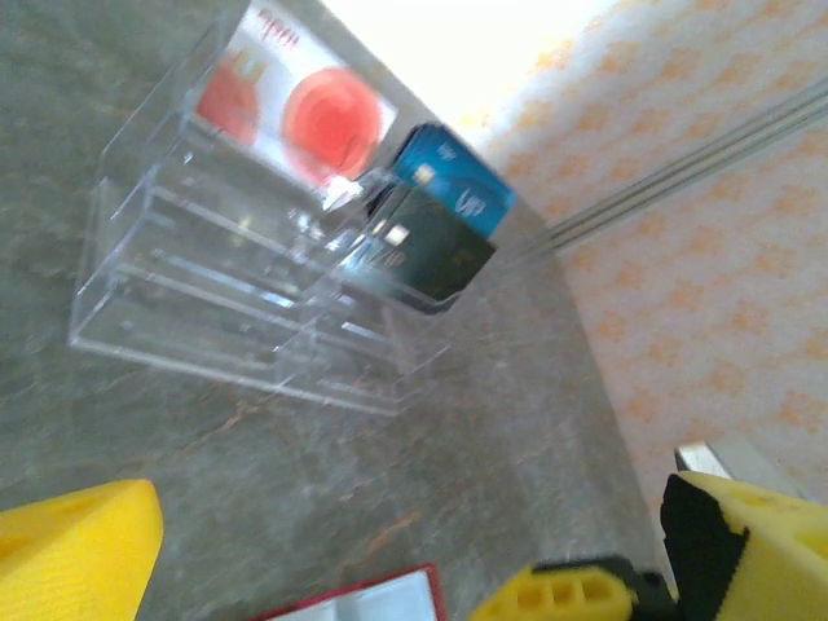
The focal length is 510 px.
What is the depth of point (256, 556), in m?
0.219
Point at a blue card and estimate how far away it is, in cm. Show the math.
Pixel: (435, 162)
Edge pixels: (440, 200), (473, 153)
Span in pixels = √((473 - 440)² + (200 - 153)²) = 57 px
Physical span ≈ 3.2 cm
Depth = focal length · physical span / span in pixels = 510 · 3.2 / 57 = 28.6 cm
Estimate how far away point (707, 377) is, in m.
0.744
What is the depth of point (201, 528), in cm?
20.5
